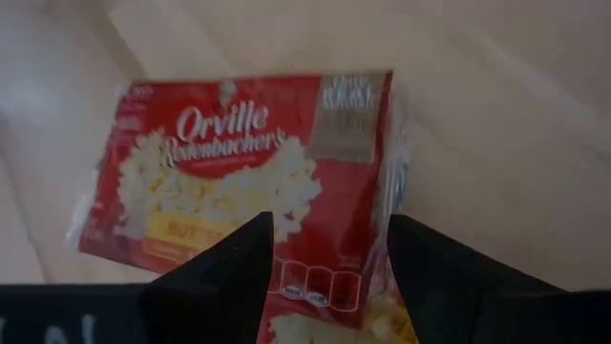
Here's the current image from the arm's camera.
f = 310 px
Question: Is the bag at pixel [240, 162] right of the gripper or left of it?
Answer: Should be left.

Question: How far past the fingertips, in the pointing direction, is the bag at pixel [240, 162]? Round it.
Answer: Estimated 2 inches.

